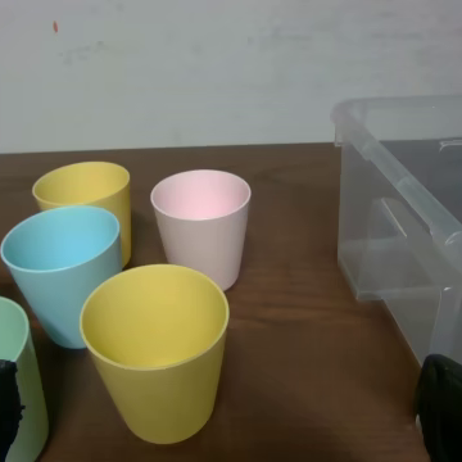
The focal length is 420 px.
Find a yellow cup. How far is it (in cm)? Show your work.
Position in the image: (157, 309)
Edge pixels: (130, 271), (205, 421)
Size in the image = sqrt((205 - 130)^2 + (421 - 271)^2) = 168 px
Actual size: about 9.6 cm
Distance from the camera = focal length * actual size / size in the image = 420 * 9.6 / 168 = 24.0 cm
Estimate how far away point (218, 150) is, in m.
0.581
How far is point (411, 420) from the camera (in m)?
0.249
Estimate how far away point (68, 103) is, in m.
0.558
